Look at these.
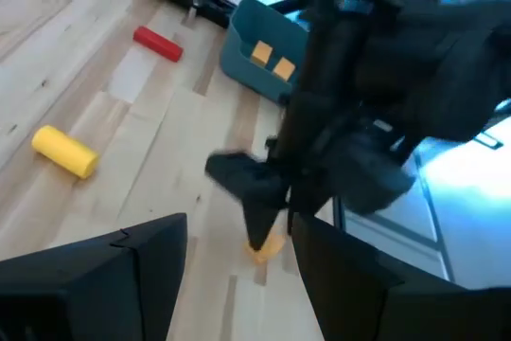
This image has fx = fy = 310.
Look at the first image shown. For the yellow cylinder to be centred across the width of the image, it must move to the right.
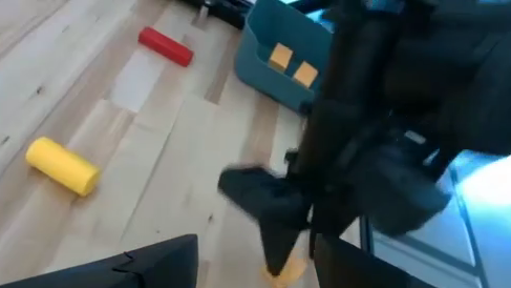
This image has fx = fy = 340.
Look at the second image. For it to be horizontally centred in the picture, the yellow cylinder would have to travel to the right.
